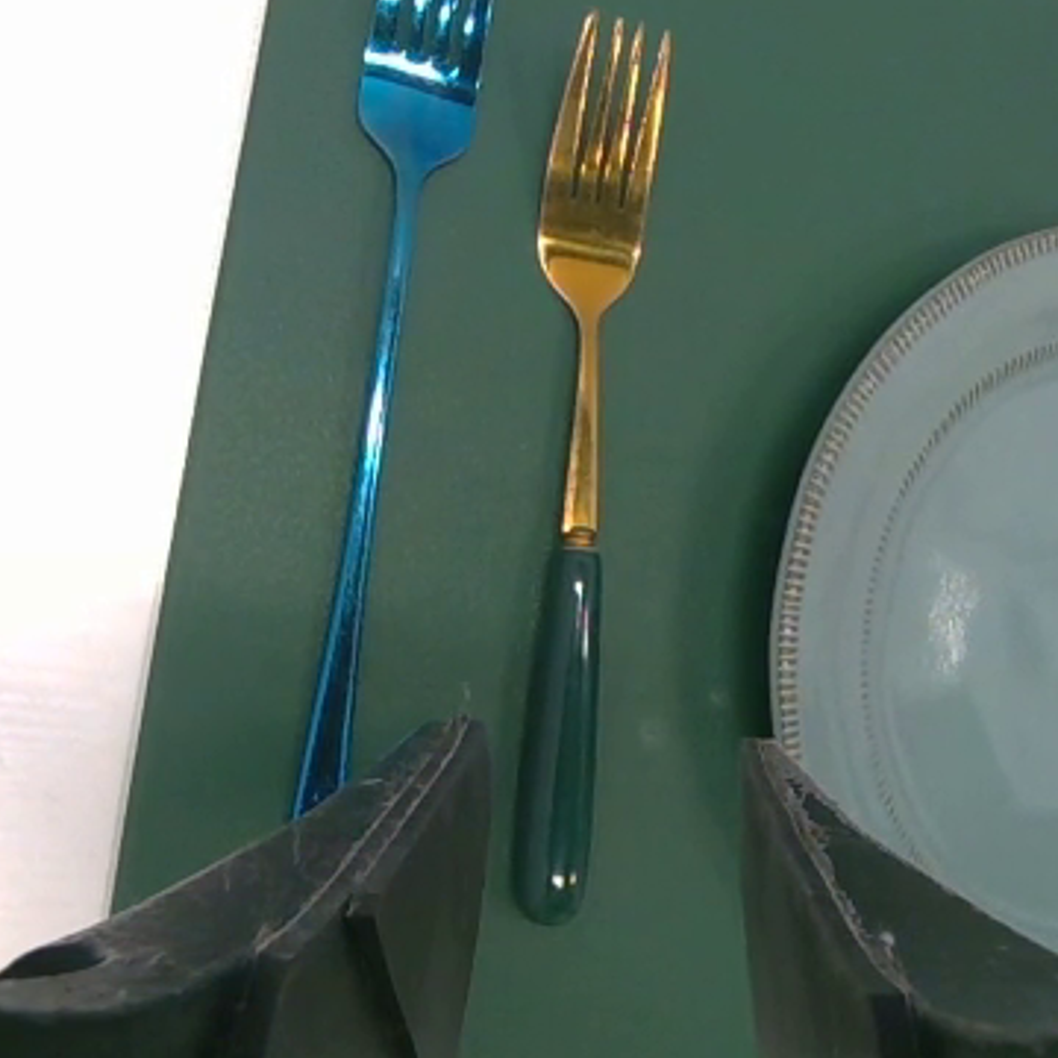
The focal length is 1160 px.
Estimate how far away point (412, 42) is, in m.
0.232
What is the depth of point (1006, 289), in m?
0.278
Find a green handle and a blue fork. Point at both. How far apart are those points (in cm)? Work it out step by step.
Green handle: pixel (559, 727), depth ≈ 25.0 cm
Blue fork: pixel (421, 51), depth ≈ 23.3 cm
Offset across the image ≈ 14.2 cm
Depth offset = 25.0 - 23.3 = 1.7 cm
Distance = √(offset across the image² + depth offset²) = √(14.2² + 1.7²) = 14.3 cm
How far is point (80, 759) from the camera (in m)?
0.218
